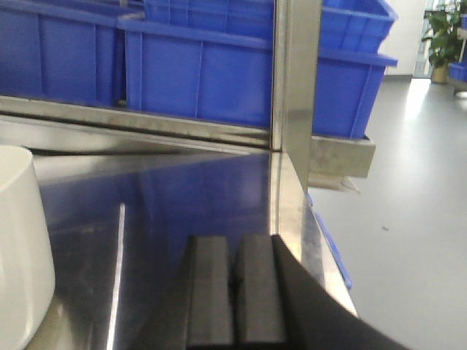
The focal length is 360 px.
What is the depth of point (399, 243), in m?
1.879
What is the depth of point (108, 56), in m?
0.634
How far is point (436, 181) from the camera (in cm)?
253.4
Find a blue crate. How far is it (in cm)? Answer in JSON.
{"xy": [349, 78], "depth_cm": 59.4}
